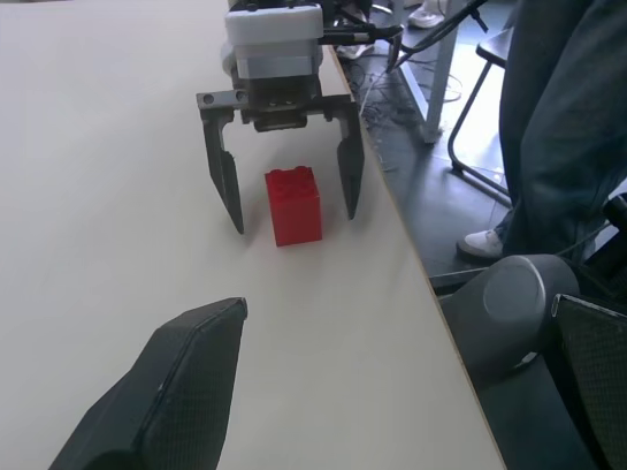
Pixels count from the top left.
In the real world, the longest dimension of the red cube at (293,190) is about 45 mm.
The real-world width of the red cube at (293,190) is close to 28 mm.
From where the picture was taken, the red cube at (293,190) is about 267 mm away.
